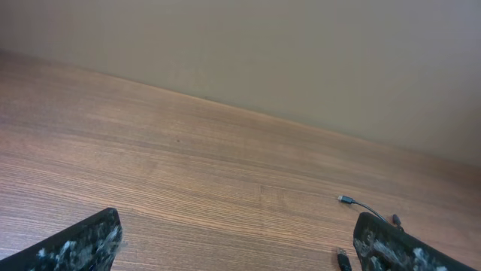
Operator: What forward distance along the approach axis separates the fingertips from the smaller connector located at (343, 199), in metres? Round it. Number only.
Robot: 0.25
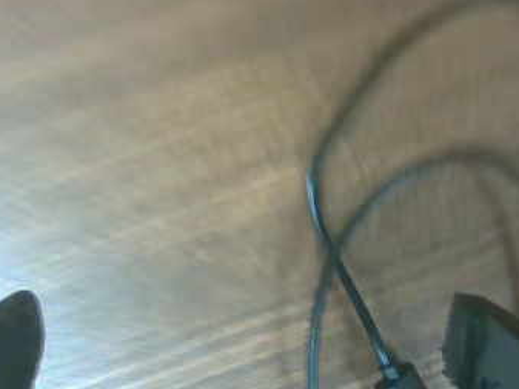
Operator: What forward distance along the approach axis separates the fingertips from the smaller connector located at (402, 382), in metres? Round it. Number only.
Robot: 0.04
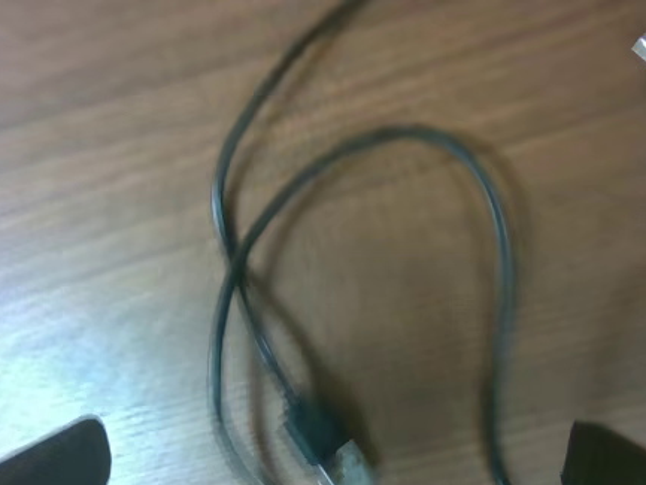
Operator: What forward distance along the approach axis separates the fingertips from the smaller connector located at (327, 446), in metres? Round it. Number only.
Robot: 0.02
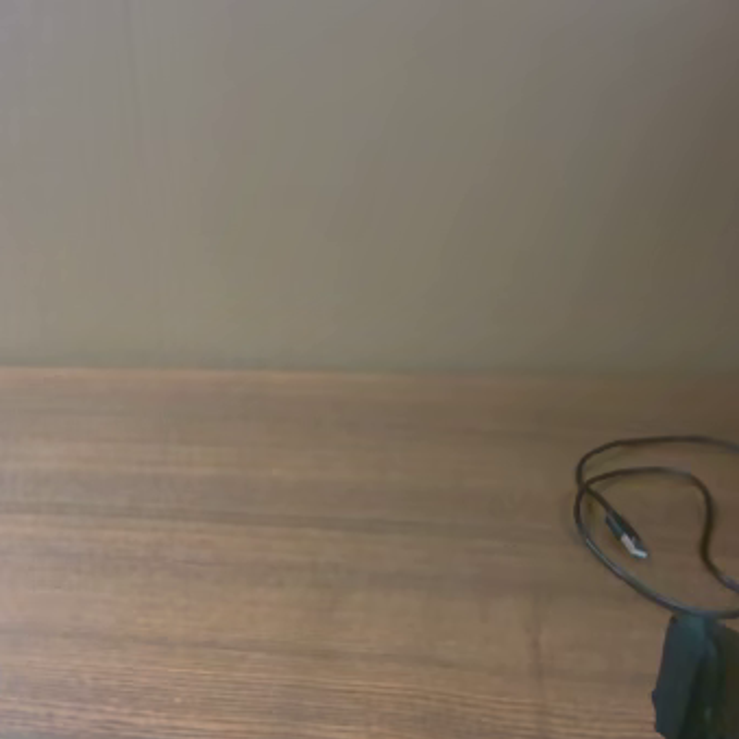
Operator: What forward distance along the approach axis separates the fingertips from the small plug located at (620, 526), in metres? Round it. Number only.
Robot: 0.28
